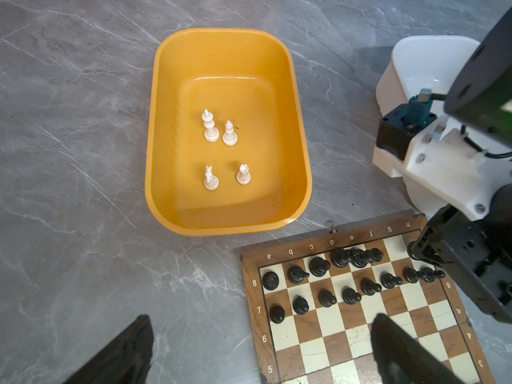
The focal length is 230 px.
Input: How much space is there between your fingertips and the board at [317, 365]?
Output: Around 17.9 cm, I'd say.
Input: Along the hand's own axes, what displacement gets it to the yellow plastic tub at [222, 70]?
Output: You'd move 5.4 cm to the left, 9.4 cm up and 31.2 cm forward.
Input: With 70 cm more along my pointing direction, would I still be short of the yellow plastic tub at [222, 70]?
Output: Nope.
